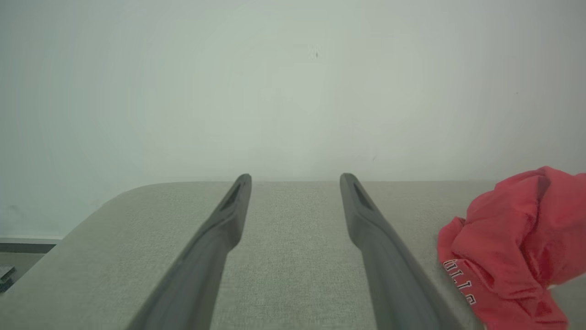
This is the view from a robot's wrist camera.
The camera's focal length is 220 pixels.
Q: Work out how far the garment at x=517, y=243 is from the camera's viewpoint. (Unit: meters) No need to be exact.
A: 0.19 m.
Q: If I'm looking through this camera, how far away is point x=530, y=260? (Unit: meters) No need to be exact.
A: The camera is 0.19 m from point x=530, y=260.
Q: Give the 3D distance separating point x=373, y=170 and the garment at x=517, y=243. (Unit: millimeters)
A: Close to 444 mm.
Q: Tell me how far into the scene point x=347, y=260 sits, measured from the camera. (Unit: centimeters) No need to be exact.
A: It's about 26 cm away.
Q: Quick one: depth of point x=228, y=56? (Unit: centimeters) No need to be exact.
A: 48 cm.
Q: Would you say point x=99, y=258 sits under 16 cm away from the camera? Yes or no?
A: No
